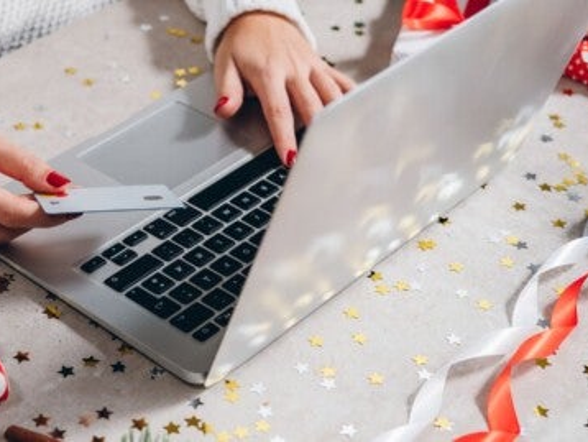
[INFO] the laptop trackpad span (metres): 0.105
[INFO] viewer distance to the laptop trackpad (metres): 1.176
